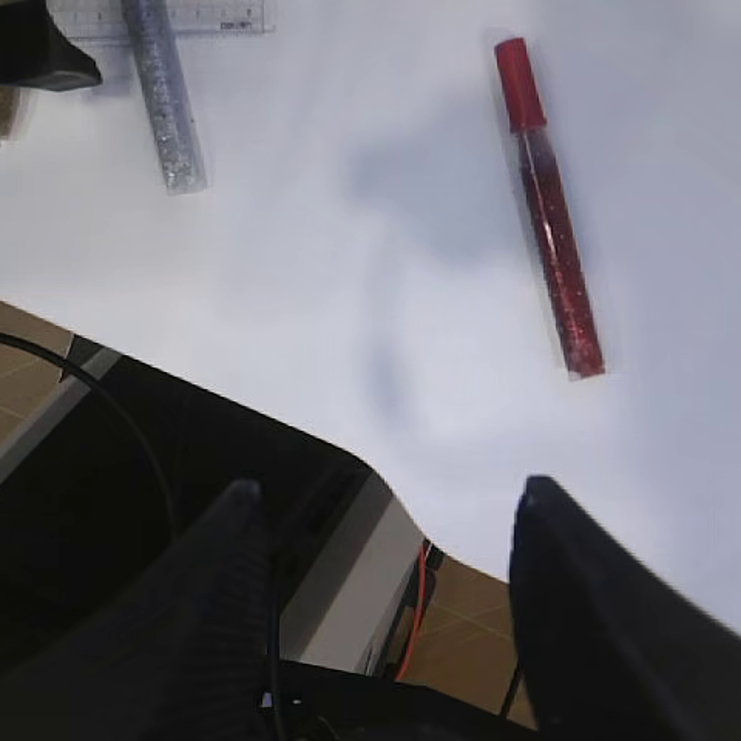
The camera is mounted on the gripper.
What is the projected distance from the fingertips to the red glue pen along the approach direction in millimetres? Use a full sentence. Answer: Moving straight along its axis, the tool tip reaches the level of the red glue pen after 178 mm.
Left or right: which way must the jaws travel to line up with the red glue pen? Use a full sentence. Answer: The lateral correction needed for the red glue pen is to the right.
